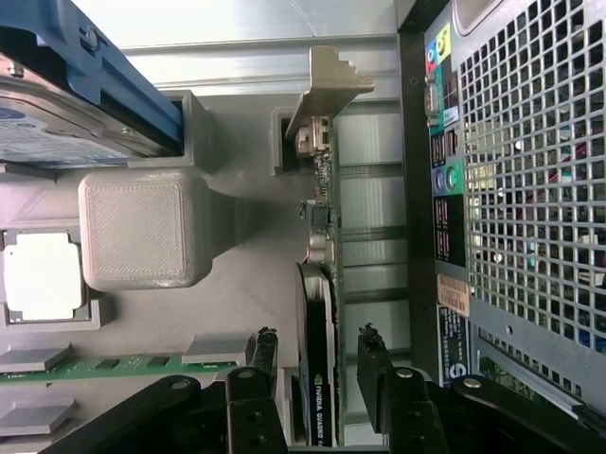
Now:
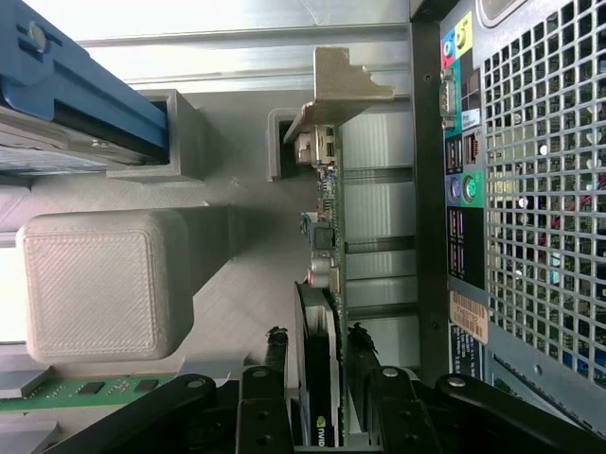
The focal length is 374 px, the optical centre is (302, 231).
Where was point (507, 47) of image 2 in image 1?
[477, 52]
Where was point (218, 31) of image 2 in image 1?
[226, 42]
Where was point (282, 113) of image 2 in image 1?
[284, 111]
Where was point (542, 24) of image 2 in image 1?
[503, 31]
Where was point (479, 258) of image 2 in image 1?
[460, 239]
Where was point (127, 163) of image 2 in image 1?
[146, 154]
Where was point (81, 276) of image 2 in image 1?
[129, 217]
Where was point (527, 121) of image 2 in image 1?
[495, 113]
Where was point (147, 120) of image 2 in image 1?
[166, 115]
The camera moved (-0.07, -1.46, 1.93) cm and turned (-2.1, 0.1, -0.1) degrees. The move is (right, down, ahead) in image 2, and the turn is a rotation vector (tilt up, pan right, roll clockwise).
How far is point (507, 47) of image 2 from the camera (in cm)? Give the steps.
In image 1: (477, 52)
Lens distortion: small
Corrected for the turn = (477, 52) rotated by (2.1, -0.1, 0.1) degrees = (480, 35)
Disparity in x = 480 − 507 = -27 px
Pixels from centre = 480 − 302 = 178 px
Depth = (focal length × move right − pixels from centre × move ahead) / disparity = (374 × (-0.07) − 178 × 1.93) / (-27) = (-26.18 − 343.54) / (-27) = -369.72 / (-27) = 13.7 cm
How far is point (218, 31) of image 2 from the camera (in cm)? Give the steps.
In image 1: (226, 42)
Lens distortion: small
Corrected for the turn = (226, 42) rotated by (2.1, -0.1, 0.1) degrees = (224, 24)
Disparity in y = 24 − 31 = -7 px, too small to triangulate
Depth ≈ 20.2 cm
